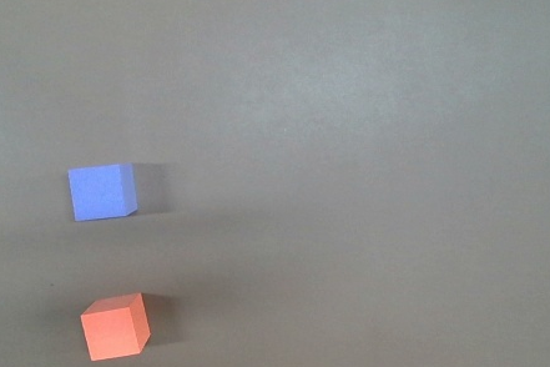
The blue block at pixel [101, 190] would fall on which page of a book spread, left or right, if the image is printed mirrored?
right

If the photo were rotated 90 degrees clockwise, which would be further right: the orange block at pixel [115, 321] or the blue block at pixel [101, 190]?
the blue block

